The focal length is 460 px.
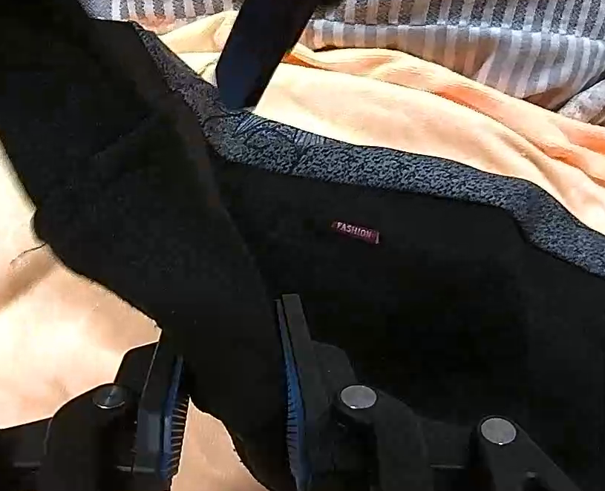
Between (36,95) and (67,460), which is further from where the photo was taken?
(36,95)

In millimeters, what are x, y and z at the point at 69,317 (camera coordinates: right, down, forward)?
(-104, 35, 187)

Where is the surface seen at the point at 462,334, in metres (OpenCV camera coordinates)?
(0.072, 0.041, 0.196)

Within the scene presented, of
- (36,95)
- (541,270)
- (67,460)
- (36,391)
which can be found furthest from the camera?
(541,270)

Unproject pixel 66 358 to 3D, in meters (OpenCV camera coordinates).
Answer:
(-0.101, 0.053, 0.178)

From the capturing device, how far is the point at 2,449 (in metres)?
0.063

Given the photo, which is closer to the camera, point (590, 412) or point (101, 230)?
point (101, 230)

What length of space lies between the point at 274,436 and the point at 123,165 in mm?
68

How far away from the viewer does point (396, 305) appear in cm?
19.6

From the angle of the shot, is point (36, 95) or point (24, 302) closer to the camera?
point (36, 95)

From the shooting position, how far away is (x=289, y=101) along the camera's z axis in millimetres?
259

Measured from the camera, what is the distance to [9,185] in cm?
20.1

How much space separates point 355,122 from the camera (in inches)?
10.17

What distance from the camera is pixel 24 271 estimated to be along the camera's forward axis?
0.185 meters

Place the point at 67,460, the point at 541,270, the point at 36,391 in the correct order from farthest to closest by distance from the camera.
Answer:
1. the point at 541,270
2. the point at 36,391
3. the point at 67,460

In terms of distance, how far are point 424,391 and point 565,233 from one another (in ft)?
0.397

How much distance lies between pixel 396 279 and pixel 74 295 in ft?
0.479

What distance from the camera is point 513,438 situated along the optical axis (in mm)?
71

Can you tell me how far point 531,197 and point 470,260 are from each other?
5.7 cm

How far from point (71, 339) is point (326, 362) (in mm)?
140

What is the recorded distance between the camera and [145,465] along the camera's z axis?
0.067 meters

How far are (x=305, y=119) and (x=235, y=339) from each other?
0.186 metres

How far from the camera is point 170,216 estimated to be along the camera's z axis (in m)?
0.099
